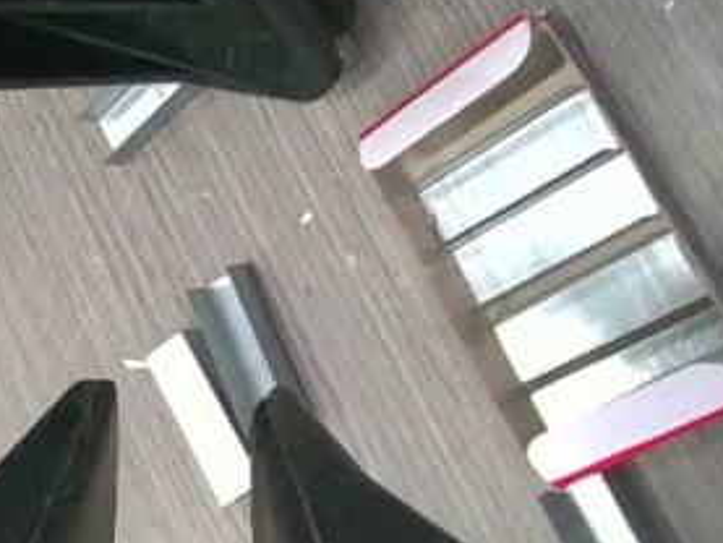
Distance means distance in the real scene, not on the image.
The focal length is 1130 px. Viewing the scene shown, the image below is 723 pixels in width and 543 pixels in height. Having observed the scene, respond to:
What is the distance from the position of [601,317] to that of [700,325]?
16 mm

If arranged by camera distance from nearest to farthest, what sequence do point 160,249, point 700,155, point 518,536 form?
point 700,155 → point 518,536 → point 160,249

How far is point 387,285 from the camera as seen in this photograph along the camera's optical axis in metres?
0.22

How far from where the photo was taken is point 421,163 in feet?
0.70

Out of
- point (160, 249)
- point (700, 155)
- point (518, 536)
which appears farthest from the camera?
point (160, 249)

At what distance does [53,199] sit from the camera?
0.26 meters

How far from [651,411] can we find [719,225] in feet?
0.11

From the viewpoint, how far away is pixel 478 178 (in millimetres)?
209

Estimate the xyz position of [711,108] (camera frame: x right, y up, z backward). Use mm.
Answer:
(55, 26, -189)

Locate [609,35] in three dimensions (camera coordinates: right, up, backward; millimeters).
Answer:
(40, 39, -196)

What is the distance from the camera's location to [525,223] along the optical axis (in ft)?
0.67

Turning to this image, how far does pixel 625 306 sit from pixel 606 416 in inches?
0.74

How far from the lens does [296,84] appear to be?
204 millimetres

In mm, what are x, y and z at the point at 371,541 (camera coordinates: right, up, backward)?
(1, -21, -91)

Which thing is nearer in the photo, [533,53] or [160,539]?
[533,53]

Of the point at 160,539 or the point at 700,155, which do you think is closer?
the point at 700,155

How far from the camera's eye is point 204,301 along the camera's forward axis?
239 millimetres

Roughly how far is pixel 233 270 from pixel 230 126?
0.03 meters

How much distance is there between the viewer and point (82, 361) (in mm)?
263

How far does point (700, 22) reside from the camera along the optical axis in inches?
7.41

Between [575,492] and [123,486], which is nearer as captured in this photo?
[575,492]

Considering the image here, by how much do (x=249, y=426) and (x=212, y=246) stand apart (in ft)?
0.13

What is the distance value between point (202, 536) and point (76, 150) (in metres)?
0.09
